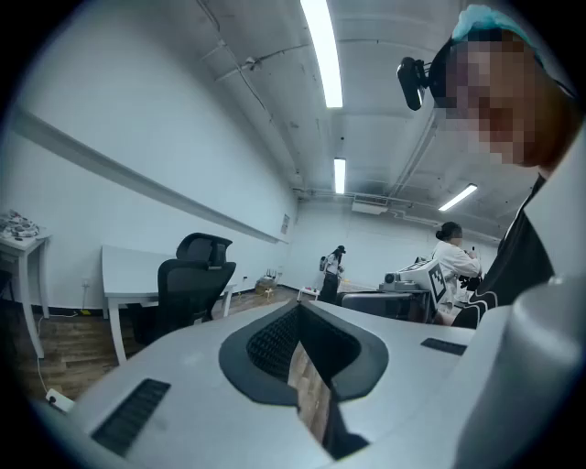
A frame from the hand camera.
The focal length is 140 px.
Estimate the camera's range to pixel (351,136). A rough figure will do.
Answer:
2.1 m
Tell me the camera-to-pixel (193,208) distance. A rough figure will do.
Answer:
1.5 m
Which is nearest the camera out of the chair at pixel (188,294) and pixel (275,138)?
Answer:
the chair at pixel (188,294)
